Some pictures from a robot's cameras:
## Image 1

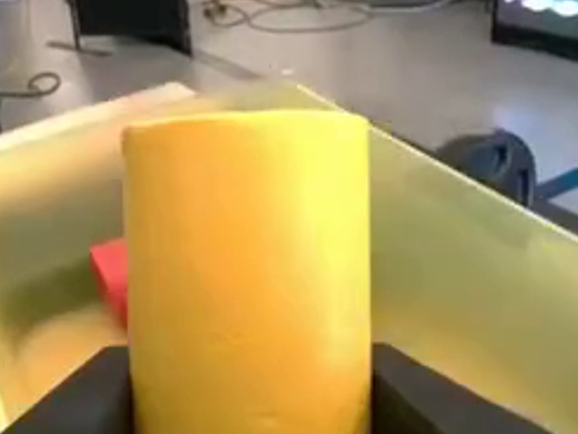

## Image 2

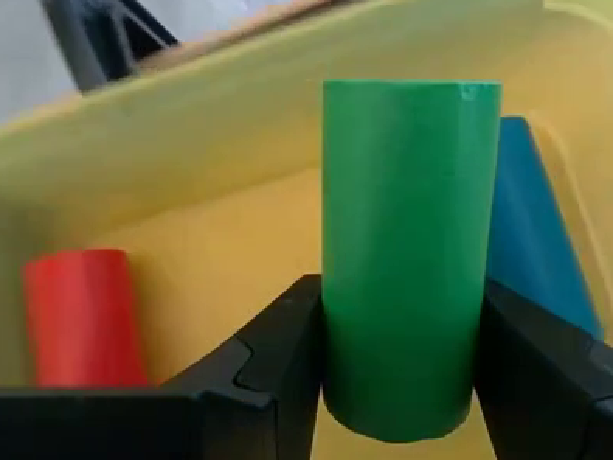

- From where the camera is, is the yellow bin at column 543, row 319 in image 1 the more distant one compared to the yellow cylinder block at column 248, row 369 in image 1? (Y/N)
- Y
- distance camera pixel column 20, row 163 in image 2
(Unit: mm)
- Roughly 139mm from the viewpoint.
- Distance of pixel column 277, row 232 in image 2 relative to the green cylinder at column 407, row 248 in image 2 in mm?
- Close to 98mm.
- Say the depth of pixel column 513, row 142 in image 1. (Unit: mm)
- About 295mm.
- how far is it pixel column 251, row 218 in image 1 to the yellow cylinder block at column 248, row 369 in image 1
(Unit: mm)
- 17mm or so.
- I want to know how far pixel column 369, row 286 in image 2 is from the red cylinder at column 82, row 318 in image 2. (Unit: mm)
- They're about 109mm apart.
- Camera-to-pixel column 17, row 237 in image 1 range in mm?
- It's roughly 249mm from the lens.
